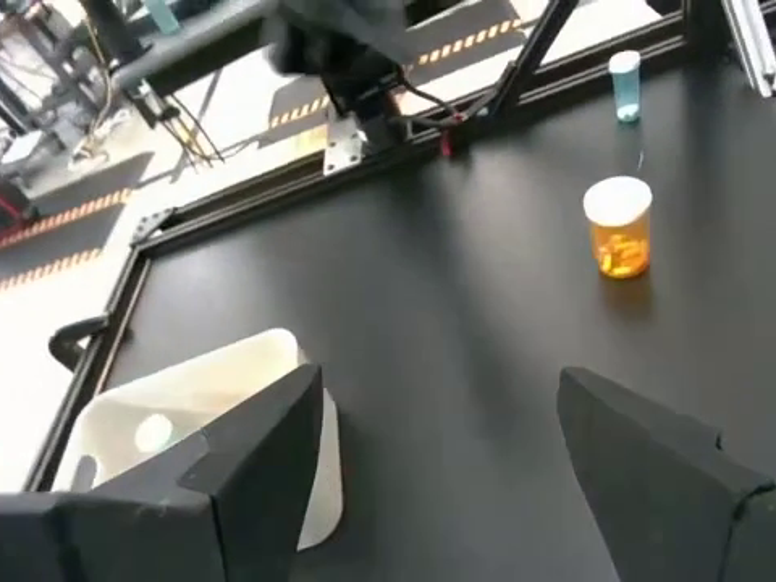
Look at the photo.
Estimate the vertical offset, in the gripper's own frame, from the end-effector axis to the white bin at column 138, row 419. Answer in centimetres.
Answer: down: 19 cm
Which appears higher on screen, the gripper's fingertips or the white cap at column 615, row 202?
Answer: the white cap at column 615, row 202
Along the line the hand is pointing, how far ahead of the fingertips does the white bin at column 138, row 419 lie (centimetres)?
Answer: 27 cm
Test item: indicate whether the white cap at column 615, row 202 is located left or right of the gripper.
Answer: right
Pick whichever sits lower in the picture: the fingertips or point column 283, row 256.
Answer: the fingertips
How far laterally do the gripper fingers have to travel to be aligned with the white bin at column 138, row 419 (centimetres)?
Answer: left: 22 cm
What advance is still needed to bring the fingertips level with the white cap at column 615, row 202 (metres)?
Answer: 0.28 m
